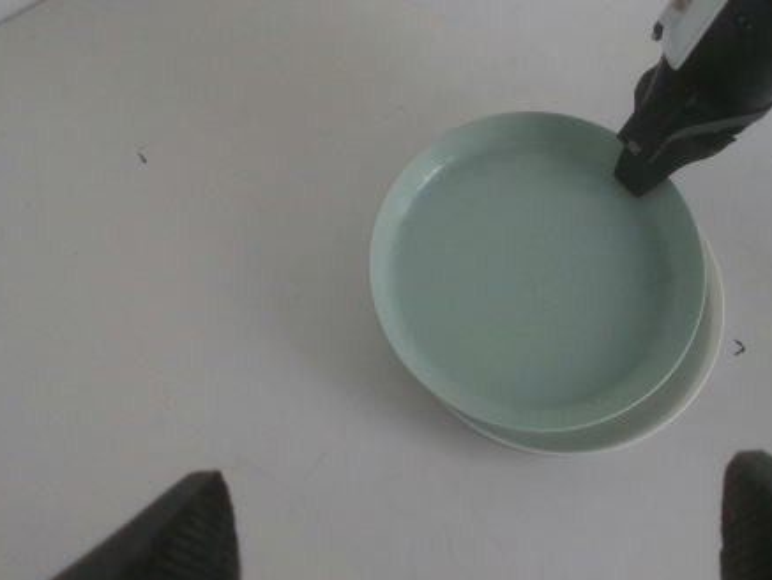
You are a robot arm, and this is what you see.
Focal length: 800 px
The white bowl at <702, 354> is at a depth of 17.1 inches.
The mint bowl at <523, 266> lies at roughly 17.2 inches from the camera.
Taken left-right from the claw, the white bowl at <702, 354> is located 5.0 inches right.
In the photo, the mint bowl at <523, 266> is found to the right of the gripper.
